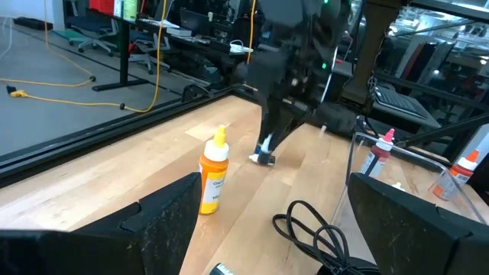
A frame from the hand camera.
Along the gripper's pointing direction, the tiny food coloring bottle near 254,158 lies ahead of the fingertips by 13.5in.
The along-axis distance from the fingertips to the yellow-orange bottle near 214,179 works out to 6.7in.
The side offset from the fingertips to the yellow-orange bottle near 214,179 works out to 2.0in to the left.
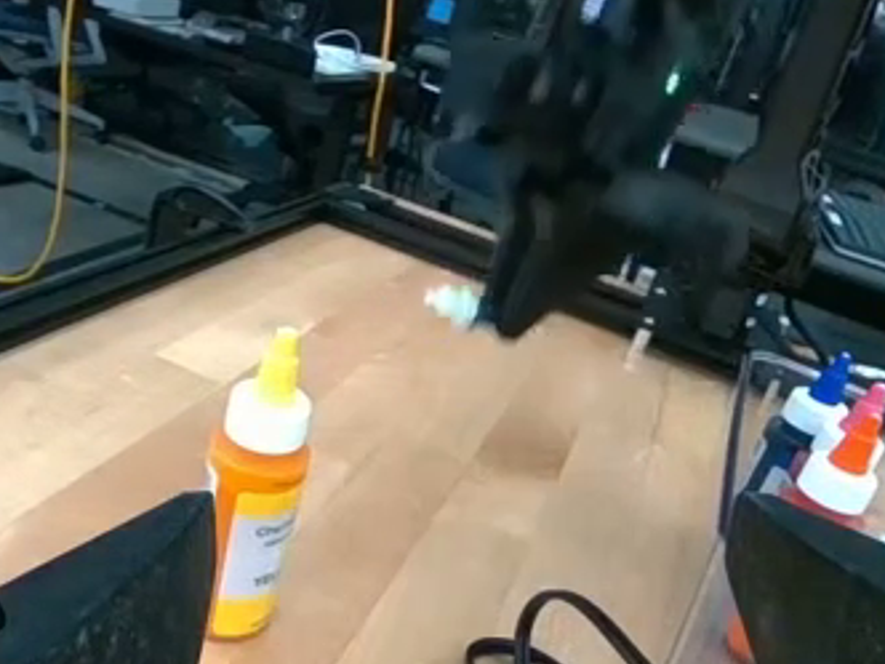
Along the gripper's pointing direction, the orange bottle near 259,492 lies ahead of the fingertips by 6.6in.
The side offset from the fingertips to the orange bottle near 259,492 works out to 2.0in to the left.
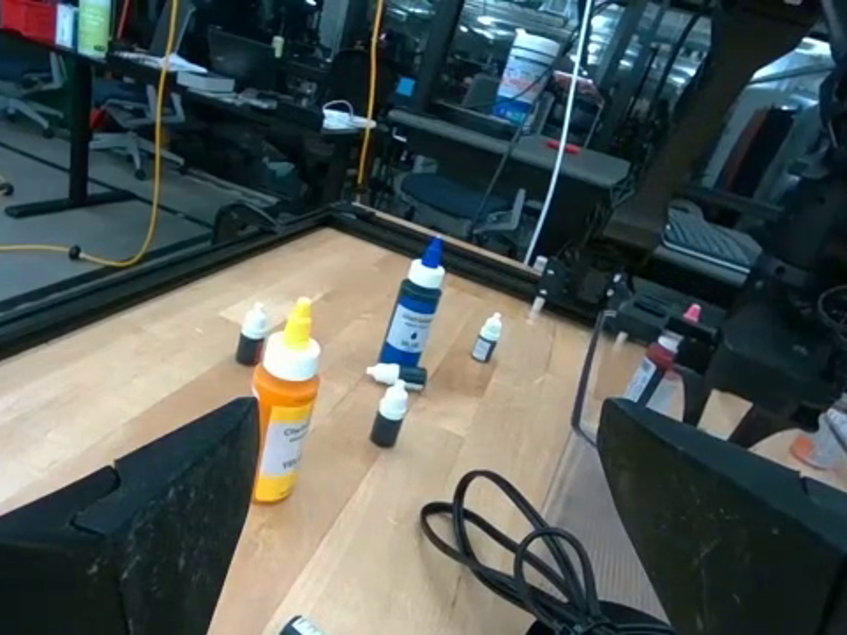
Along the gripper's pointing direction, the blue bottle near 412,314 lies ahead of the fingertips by 13.1in.
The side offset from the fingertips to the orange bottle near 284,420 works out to 2.1in to the left.
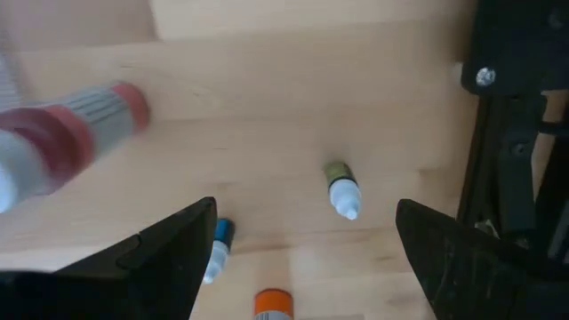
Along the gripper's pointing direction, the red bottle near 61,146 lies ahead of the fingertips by 0.4in.
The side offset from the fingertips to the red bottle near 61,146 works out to 3.8in to the left.
